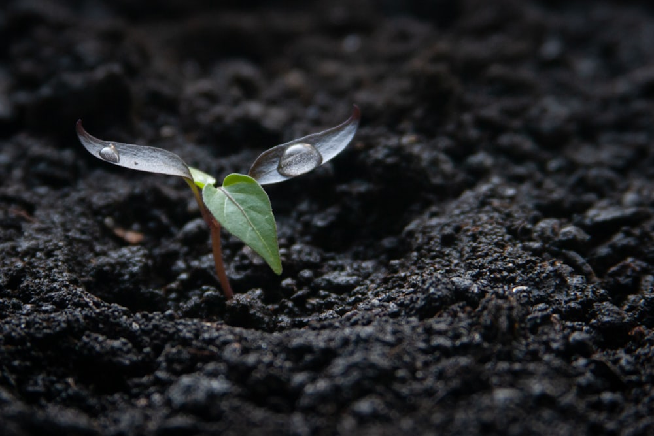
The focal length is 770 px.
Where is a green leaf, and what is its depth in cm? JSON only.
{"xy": [245, 214], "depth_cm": 7.2}
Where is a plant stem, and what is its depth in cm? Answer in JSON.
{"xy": [214, 241], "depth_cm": 7.8}
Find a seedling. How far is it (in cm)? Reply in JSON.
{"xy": [235, 188], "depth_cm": 7.3}
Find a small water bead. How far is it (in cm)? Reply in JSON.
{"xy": [299, 159], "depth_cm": 7.8}
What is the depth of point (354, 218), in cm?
9.2
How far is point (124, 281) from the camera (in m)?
0.082
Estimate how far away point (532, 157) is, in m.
0.103
